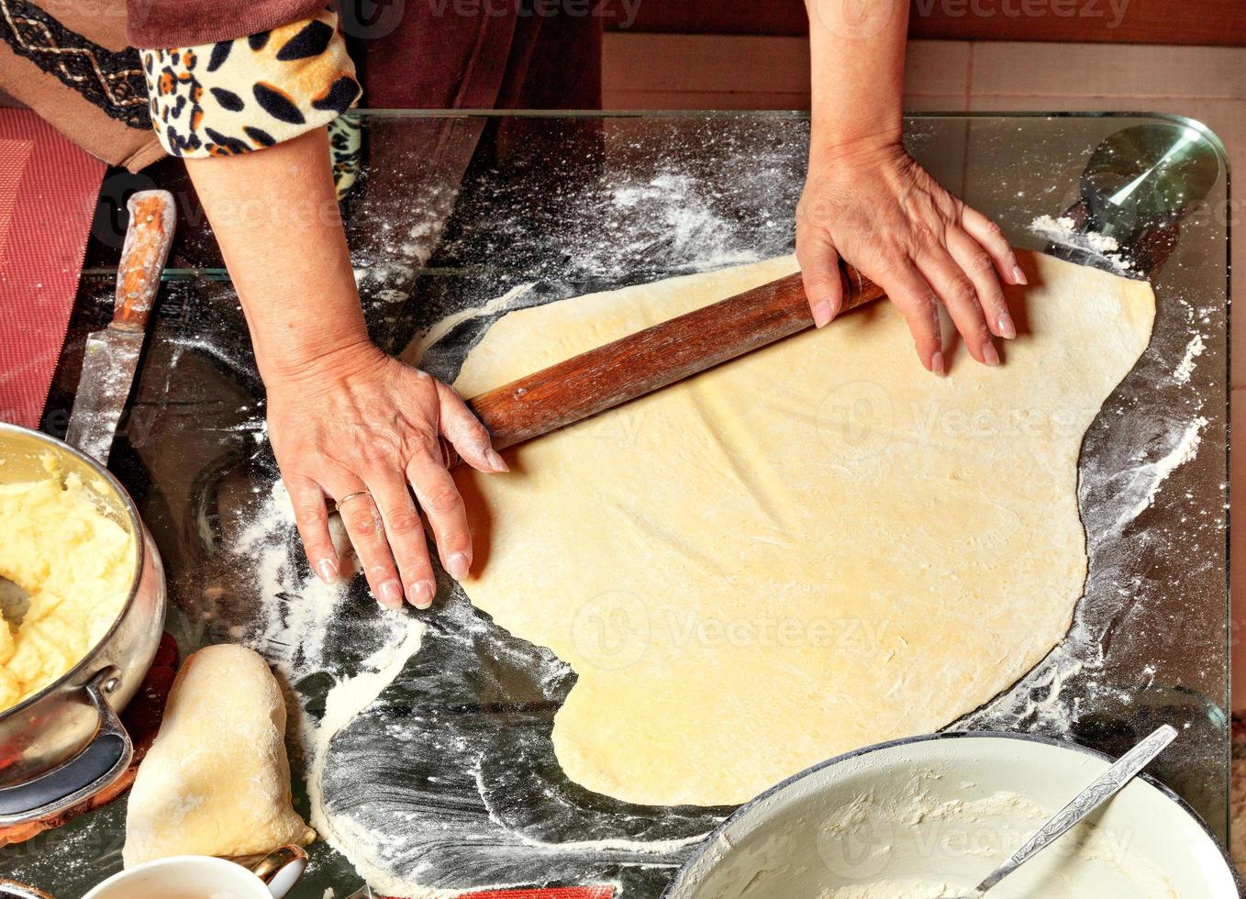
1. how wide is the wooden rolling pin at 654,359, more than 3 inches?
No
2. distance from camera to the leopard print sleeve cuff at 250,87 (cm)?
82.8 centimeters
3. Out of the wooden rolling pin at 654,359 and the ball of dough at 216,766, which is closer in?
The ball of dough
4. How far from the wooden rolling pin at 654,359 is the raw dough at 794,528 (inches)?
5.7 inches
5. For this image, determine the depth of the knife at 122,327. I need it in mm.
1001 millimeters
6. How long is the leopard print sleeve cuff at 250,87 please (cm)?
11.5 centimeters
